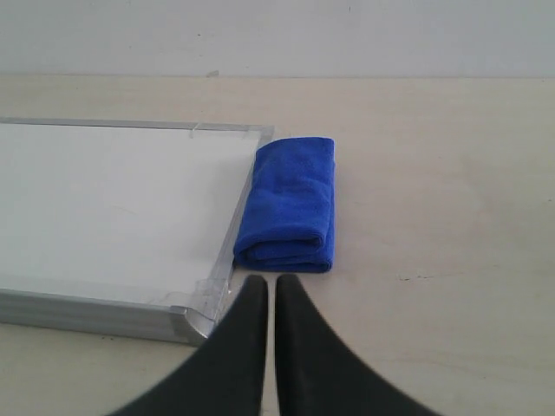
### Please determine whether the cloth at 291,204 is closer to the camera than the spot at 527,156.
yep

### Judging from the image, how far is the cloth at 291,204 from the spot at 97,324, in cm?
18 cm

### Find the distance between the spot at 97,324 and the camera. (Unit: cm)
32 cm

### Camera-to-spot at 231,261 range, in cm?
36 cm

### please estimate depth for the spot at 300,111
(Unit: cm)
59 cm

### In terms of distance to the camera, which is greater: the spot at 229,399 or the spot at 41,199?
the spot at 41,199

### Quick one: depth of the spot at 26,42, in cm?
72 cm

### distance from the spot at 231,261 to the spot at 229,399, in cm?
30 cm

